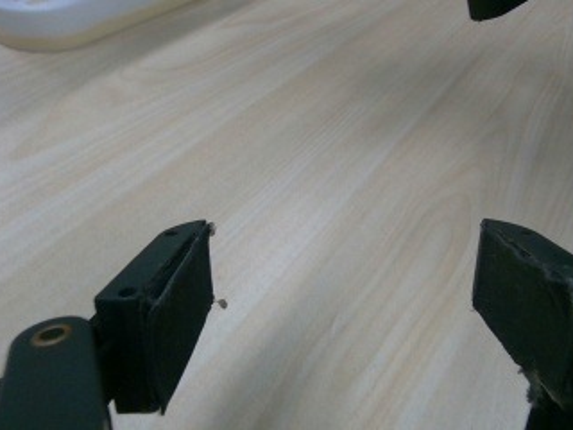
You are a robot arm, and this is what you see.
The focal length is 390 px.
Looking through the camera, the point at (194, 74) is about 0.241 meters away.
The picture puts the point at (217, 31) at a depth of 0.272 meters.
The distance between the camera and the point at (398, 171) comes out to 0.212 meters.
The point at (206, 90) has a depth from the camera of 0.233 meters.
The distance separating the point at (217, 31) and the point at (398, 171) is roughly 0.162 meters.
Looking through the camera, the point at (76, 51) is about 0.241 meters away.
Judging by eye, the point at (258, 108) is 0.229 meters from the camera.
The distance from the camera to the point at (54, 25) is 0.227 meters.
